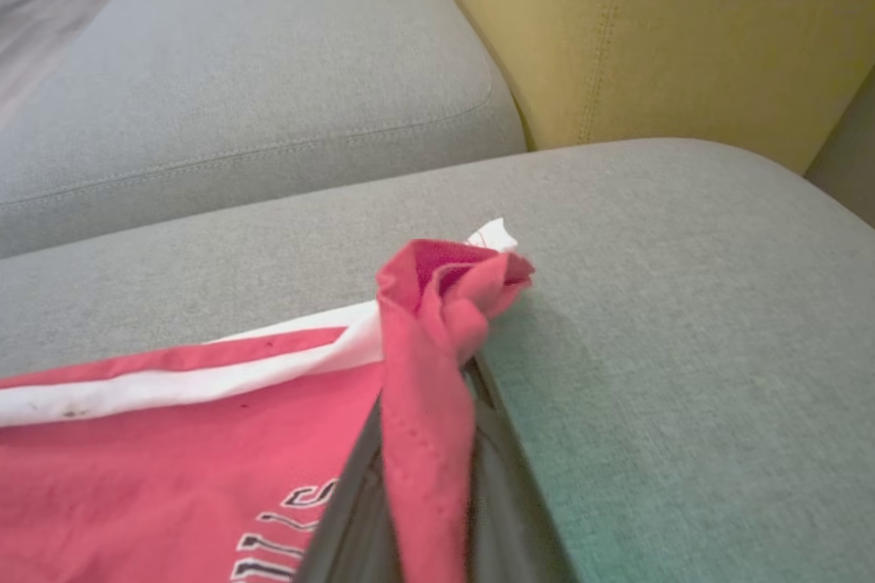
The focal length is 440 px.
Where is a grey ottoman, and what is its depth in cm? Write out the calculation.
Location: (275, 74)
Endpoints: (16, 118), (469, 25)
Size in pixels = sqrt((469 - 16)**2 + (118 - 25)**2) = 462 px
Real size ~ 47.9 cm
Distance from the camera = focal length * real size / size in pixels = 440 * 47.9 / 462 = 45.6 cm
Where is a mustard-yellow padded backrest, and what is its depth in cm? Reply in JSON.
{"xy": [716, 47], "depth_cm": 33.9}
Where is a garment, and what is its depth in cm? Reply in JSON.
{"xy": [148, 501], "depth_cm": 13.3}
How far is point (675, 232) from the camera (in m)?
0.23
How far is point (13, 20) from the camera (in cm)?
191.8
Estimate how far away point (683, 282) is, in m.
0.20
